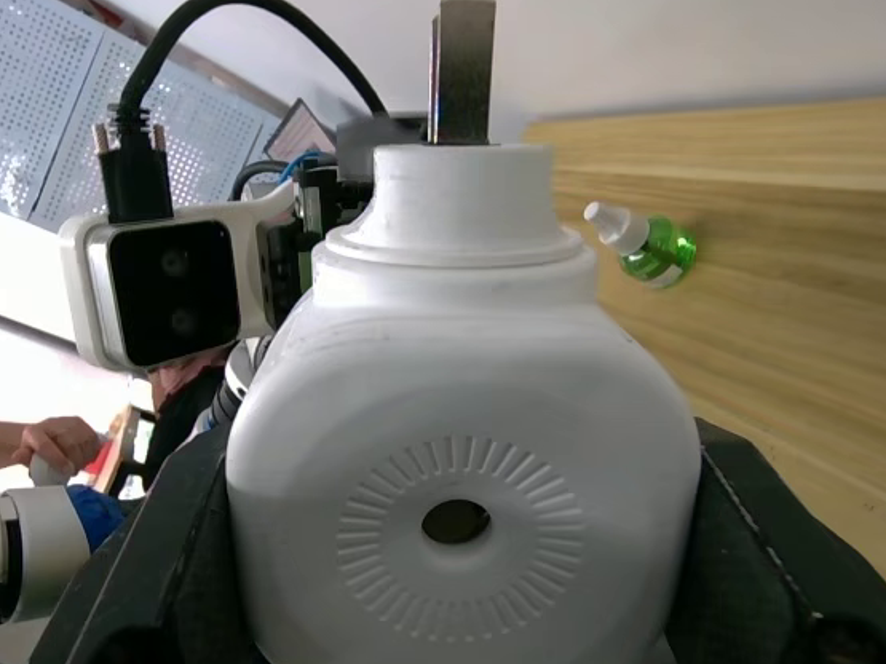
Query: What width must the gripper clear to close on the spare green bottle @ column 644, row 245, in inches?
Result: 1.4 inches
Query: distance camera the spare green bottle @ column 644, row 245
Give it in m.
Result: 0.402 meters
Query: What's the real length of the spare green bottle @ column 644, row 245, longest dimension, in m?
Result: 0.079 meters
